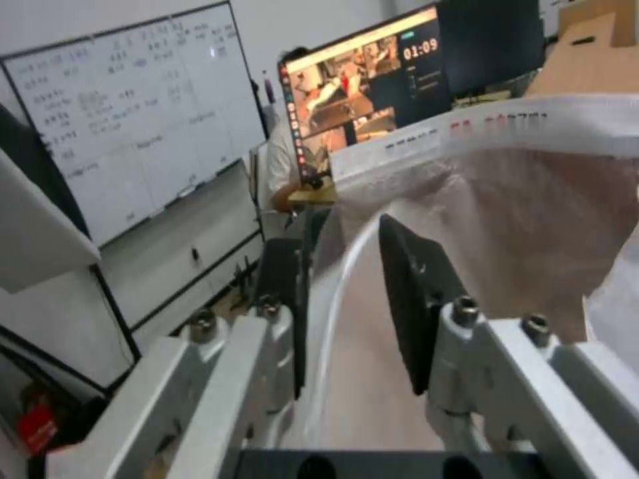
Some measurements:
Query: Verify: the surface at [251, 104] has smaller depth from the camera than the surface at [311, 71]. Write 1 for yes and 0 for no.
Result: 0
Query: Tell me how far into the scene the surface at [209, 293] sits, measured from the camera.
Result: Roughly 2.91 m
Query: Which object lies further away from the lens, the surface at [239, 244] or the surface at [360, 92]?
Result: The surface at [239, 244]
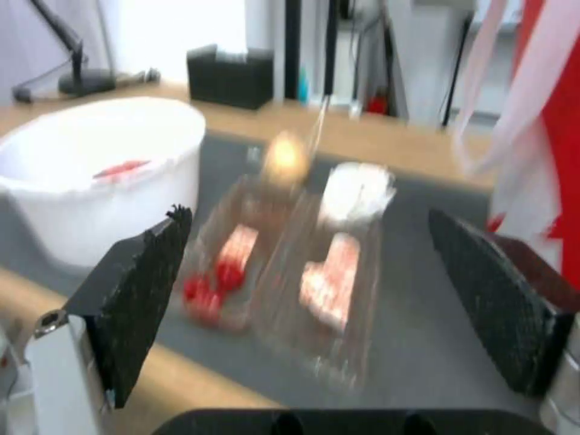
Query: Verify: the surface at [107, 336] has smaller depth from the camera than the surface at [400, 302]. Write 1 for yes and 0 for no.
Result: 1
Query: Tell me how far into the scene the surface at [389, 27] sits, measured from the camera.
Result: Roughly 2.46 m
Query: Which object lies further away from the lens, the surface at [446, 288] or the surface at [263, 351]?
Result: The surface at [446, 288]
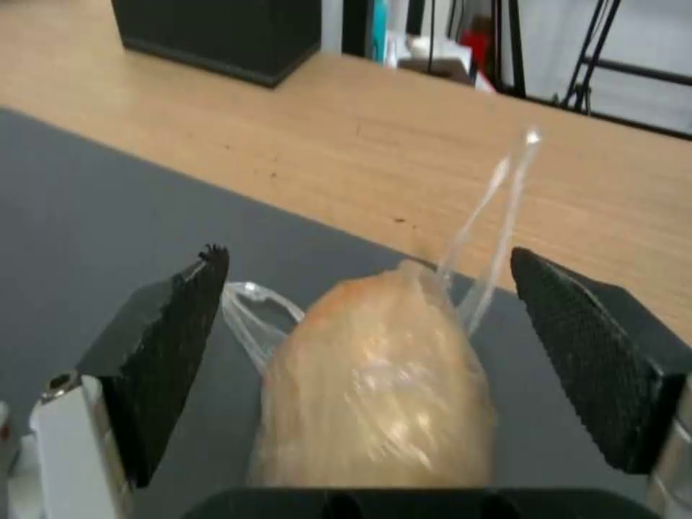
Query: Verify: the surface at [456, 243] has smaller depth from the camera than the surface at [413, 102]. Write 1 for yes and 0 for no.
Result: 1
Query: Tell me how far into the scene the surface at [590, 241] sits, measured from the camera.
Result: Roughly 0.24 m
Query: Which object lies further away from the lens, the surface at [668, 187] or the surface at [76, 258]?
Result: The surface at [668, 187]
